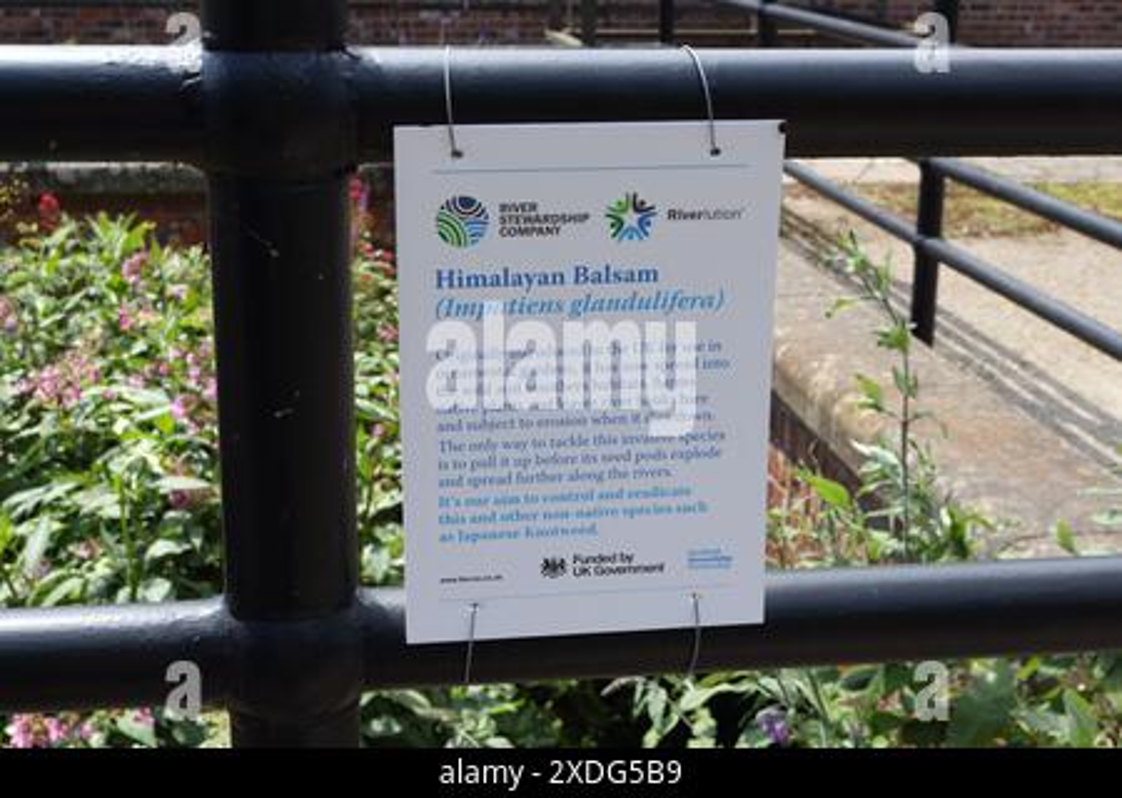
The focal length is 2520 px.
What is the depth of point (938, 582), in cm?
154.1
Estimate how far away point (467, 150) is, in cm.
142.9
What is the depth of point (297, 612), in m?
1.47
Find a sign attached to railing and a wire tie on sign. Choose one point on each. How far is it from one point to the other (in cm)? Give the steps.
Sign attached to railing: pixel (584, 372), depth: about 146.0 cm
Wire tie on sign: pixel (709, 100), depth: about 144.8 cm
Gap across the image: about 17.2 cm
Depth gap = 146.0 - 144.8 = 1.2 cm
Total distance = sqrt(gap across the image^2 + depth gap^2) = sqrt(17.2^2 + 1.2^2) = 17.2 cm
